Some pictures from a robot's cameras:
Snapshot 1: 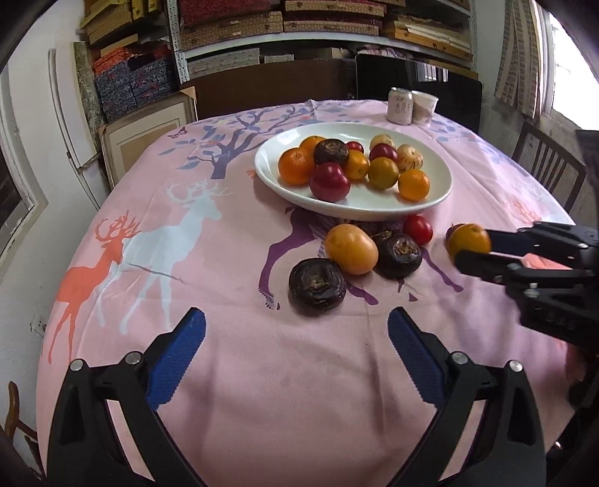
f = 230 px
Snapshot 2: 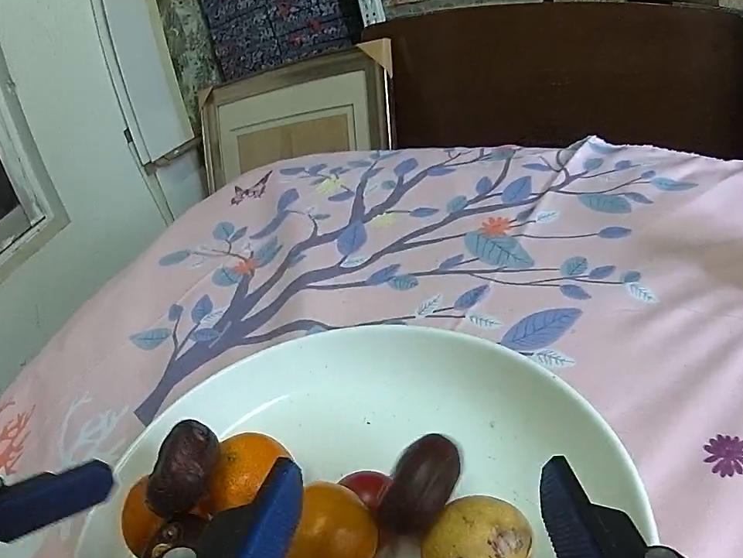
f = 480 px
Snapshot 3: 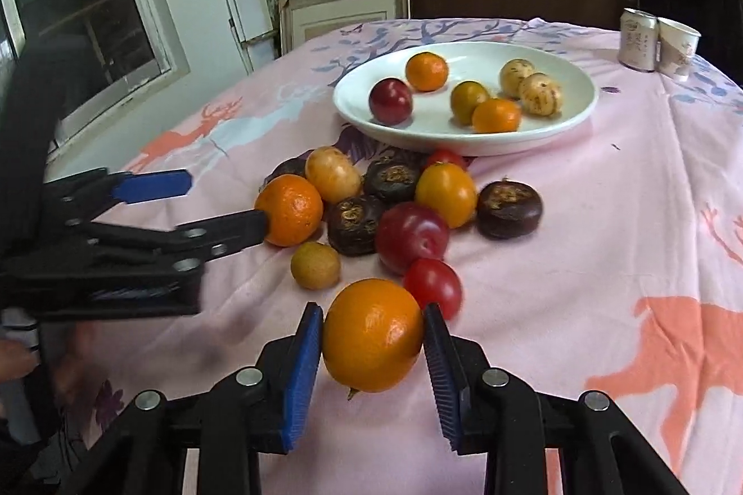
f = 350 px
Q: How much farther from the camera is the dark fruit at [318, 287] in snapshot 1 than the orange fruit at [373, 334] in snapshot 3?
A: 0.050 metres
